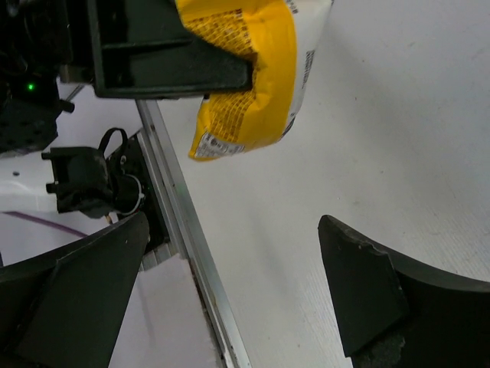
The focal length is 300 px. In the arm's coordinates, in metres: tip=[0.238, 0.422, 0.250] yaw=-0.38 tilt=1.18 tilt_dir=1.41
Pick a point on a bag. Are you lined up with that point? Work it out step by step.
Bag: pixel (274, 34)
Where the gripper would land if lowered straight down: (331, 245)
Error right in the picture ~ 0.039 m (as if seen from straight overhead; perspective puts the point's pixel left of the landing spot)
Error up in the picture ~ 0.066 m
Picture right, in the arm's axes = (cos(yaw), sin(yaw)) = (cos(-0.38), sin(-0.38)) = (0.929, -0.371)
Picture up, in the arm's axes = (-sin(yaw), cos(yaw)) = (0.371, 0.929)
Move = error right * picture right + error up * picture up = 0.039 * (0.929, -0.371) + 0.066 * (0.371, 0.929) = (0.061, 0.047) m
Target = tip + move = (0.238, 0.422) + (0.061, 0.047) = (0.299, 0.469) m
Length of the move = sqrt(0.061**2 + 0.047**2) = 0.077 m
Lined up (within 0.02 m)? 0.077 >= 0.02, so no
